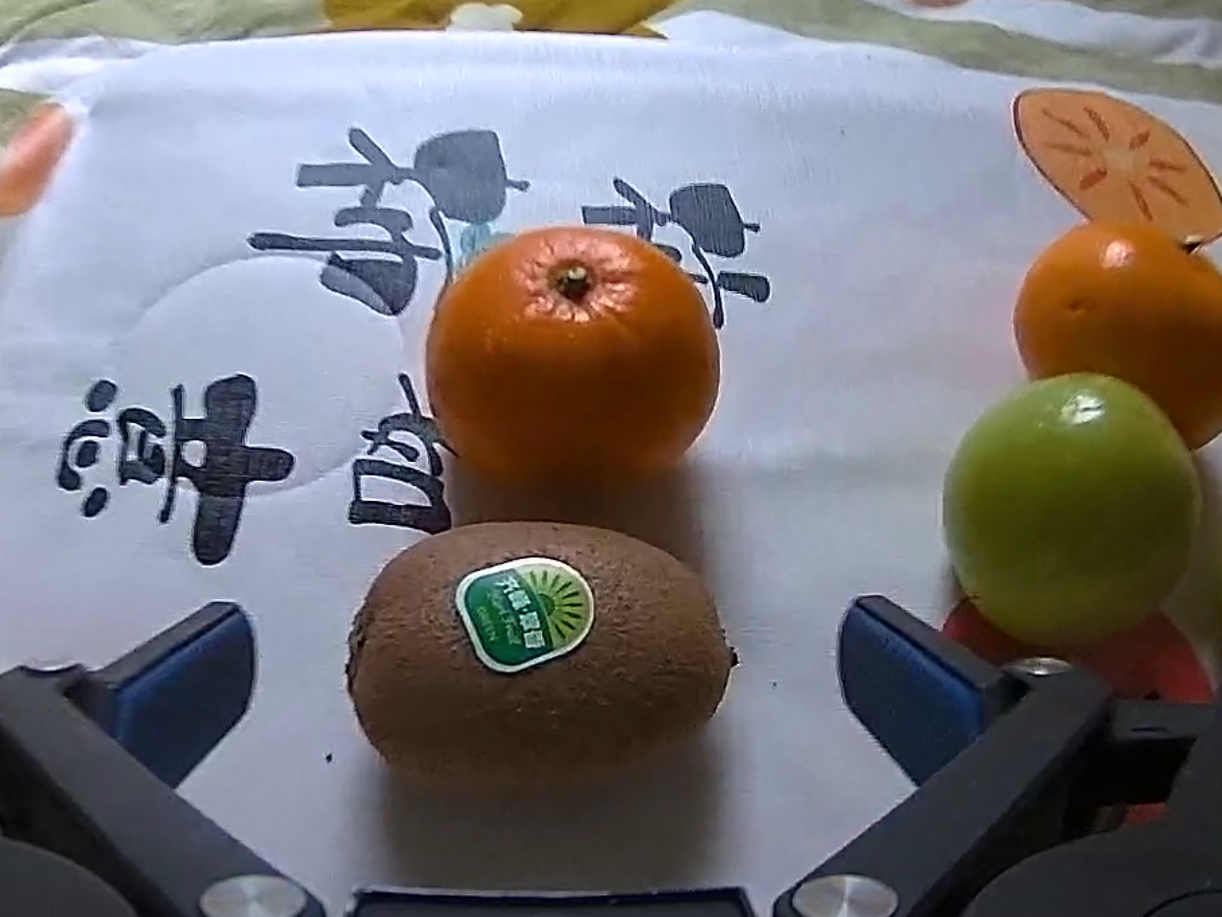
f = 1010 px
* **gripper opening for the kiwi:** 4.3 centimeters
* **the kiwi length estimate:** 6.5 centimeters
* **the kiwi distance to camera:** 15.2 centimeters
